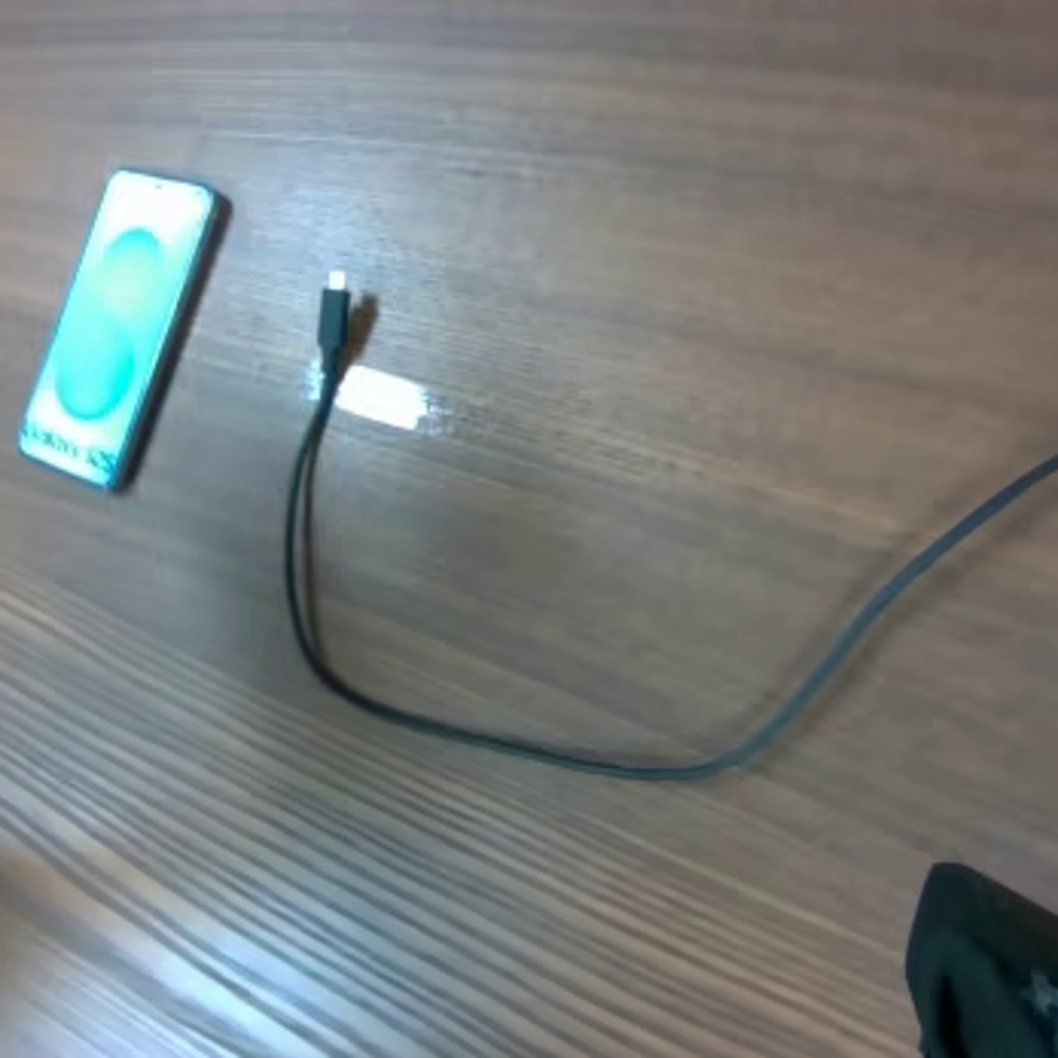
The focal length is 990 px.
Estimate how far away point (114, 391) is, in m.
0.45
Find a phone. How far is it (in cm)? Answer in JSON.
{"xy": [102, 376], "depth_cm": 45.3}
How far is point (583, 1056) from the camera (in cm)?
33.3
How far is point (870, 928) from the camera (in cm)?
30.1
